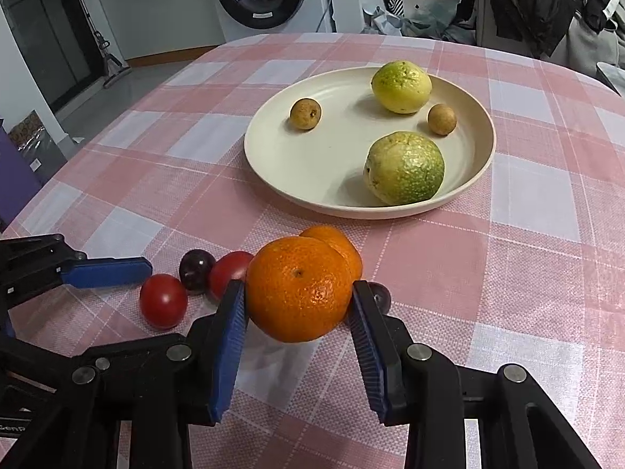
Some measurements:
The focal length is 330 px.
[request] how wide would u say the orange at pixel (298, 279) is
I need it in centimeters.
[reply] 3.7 centimetres
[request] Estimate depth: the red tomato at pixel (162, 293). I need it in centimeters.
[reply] 16.5 centimetres
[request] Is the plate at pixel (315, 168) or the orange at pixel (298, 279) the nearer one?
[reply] the orange
